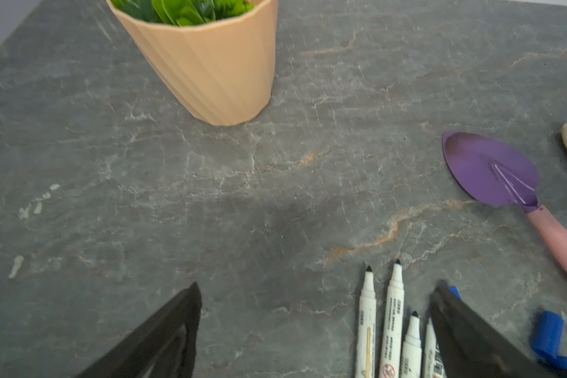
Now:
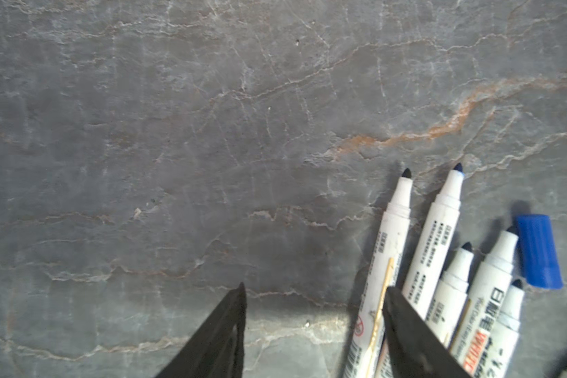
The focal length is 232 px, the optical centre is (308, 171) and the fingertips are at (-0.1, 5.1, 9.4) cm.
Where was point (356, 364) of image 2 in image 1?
out of view
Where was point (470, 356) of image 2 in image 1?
out of view
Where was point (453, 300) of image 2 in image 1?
[414, 354]
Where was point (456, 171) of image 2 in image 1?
[397, 264]
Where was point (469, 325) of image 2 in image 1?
[428, 372]
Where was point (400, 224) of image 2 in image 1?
[370, 303]
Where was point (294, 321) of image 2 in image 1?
out of view
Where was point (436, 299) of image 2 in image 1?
[403, 355]
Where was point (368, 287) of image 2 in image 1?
[358, 353]
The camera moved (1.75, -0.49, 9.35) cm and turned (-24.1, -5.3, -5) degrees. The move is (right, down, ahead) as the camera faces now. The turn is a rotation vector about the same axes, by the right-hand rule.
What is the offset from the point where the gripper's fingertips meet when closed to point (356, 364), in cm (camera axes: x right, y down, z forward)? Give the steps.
Match in image 1: out of view, so can't triangulate
Depth by eye ≈ 11.8 cm
Right of the camera ≈ 2.4 cm
Down from the camera ≈ 9.2 cm
From the fingertips = (right, down, depth) − fingertips = (2.4, 9.2, 11.8) − (-0.1, 5.1, 9.4) = (2.5, 4.1, 2.4) cm
Would closing now pinch that exact spot? no
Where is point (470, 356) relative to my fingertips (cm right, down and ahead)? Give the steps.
Match in image 1: out of view, so can't triangulate
Depth by eye ≈ 11.6 cm
Right of the camera ≈ 8.1 cm
Down from the camera ≈ 8.7 cm
From the fingertips = (right, down, depth) − fingertips = (8.1, 8.7, 11.6) − (-0.1, 5.1, 9.4) = (8.2, 3.6, 2.2) cm
Would closing now pinch that exact spot? no
